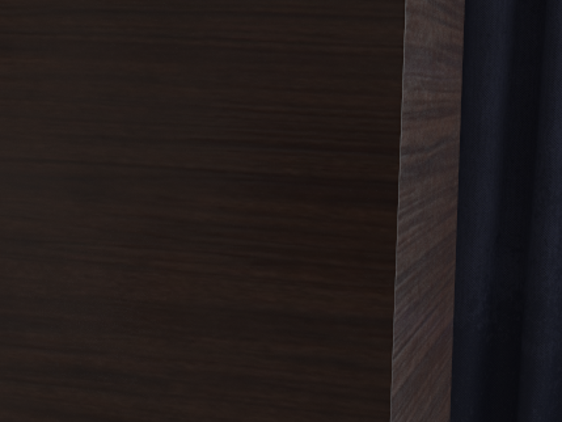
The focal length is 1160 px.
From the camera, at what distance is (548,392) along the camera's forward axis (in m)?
2.78

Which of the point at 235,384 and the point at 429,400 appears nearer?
the point at 235,384

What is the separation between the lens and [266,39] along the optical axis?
122 cm

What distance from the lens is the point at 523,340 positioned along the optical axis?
109 inches

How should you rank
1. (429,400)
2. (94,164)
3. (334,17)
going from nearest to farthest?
(334,17), (94,164), (429,400)

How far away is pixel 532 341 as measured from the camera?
2751 millimetres

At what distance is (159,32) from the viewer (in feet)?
4.11

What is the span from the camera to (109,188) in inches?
50.7

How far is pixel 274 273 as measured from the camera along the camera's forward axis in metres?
1.24

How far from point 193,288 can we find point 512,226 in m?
1.70

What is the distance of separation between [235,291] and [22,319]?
0.83 feet

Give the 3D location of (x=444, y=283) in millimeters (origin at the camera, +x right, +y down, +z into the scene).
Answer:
(216, 94, 1554)

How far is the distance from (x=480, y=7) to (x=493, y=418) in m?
1.00

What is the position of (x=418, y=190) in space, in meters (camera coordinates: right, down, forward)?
(0.16, -0.02, 1.31)

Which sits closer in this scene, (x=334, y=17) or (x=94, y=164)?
(x=334, y=17)

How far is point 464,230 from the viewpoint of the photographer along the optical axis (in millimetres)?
2771

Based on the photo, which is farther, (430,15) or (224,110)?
(430,15)

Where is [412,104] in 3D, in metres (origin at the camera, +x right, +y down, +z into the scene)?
(0.14, -0.11, 1.24)

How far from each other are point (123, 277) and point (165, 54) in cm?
25

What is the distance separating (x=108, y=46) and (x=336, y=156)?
285 mm

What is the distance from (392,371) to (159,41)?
0.43m

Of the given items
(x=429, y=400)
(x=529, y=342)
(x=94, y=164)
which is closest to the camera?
(x=94, y=164)

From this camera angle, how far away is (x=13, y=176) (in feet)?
4.33
